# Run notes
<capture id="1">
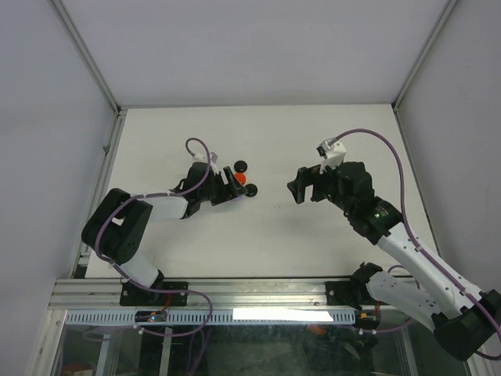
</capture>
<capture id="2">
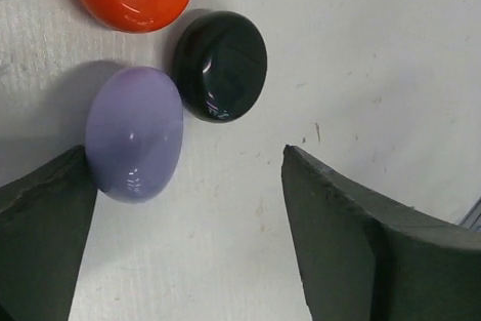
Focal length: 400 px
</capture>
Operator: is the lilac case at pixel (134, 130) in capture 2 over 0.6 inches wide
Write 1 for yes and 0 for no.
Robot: 1
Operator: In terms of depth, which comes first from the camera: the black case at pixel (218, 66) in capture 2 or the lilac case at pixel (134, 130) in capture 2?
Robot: The lilac case is in front.
